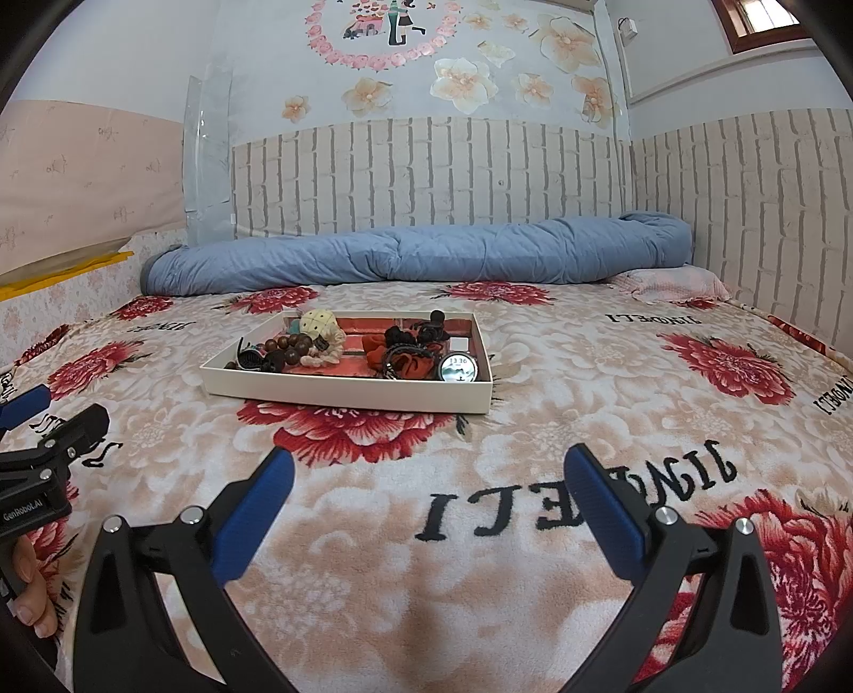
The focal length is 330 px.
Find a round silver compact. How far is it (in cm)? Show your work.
Pixel: (457, 367)
Opposite edges: (438, 367), (477, 367)
Size in pixels = 477 - 438 = 39 px
Real size ≈ 4.1 cm
Distance from the camera = focal length · real size / size in pixels = 330 · 4.1 / 39 = 34.7 cm
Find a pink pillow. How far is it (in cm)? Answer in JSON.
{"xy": [688, 282], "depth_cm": 75.8}
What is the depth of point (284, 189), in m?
1.207
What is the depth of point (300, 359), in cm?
39.9
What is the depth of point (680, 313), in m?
0.645
